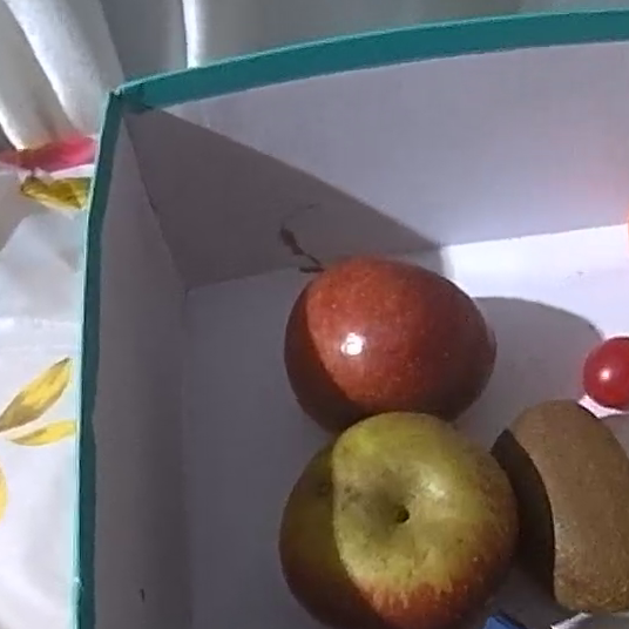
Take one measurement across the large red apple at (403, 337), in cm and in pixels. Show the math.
Real span ≈ 6.7 cm
Opposite edges: (284, 349), (489, 329)
Span in the image = √((489 - 284)² + (349 - 329)²) = 206 px
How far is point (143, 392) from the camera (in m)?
0.27
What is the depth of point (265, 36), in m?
0.38
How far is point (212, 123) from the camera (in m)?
0.29
